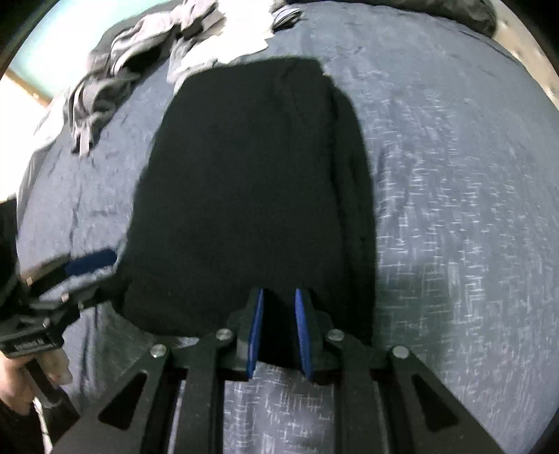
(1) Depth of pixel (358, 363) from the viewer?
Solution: I'd say 2.4 in.
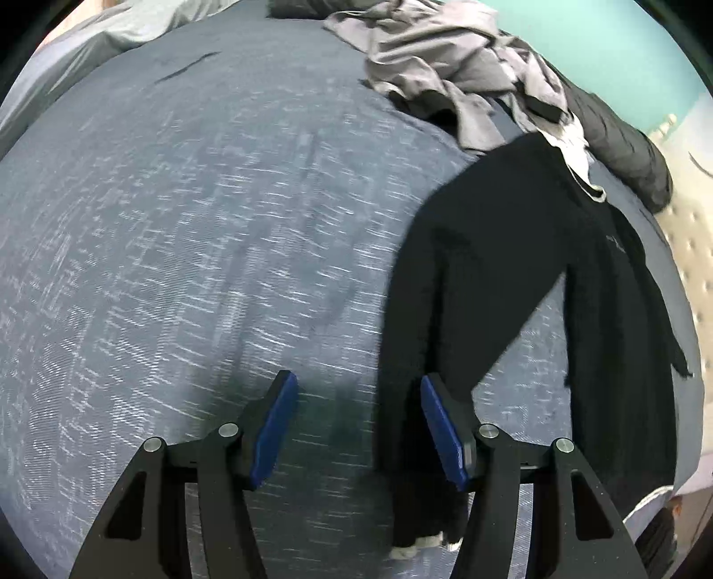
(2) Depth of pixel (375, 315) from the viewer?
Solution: I'd say 5.8 in.
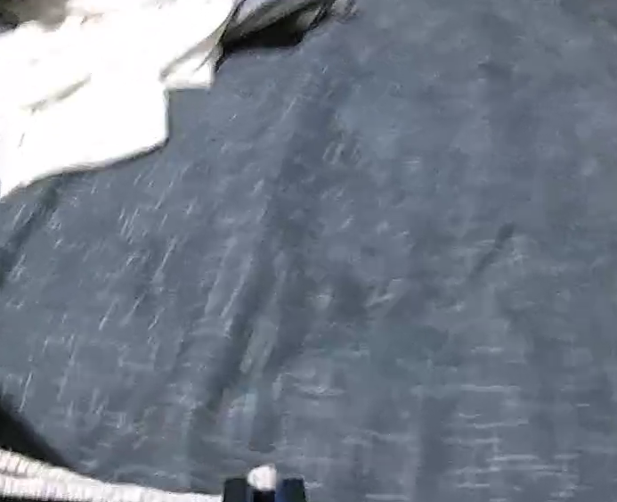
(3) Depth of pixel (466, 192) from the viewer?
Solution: I'd say 9.8 in.
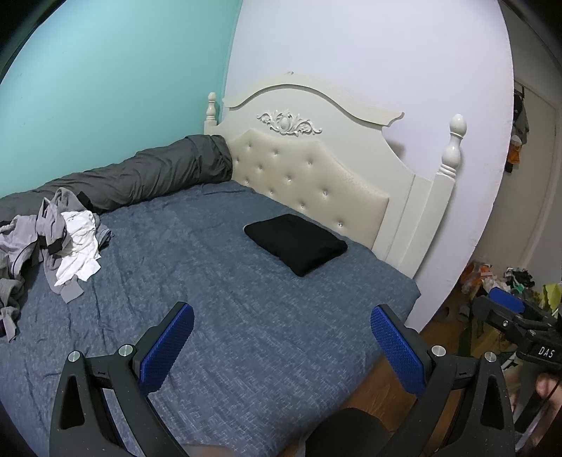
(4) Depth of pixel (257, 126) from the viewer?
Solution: I'd say 39.5 in.
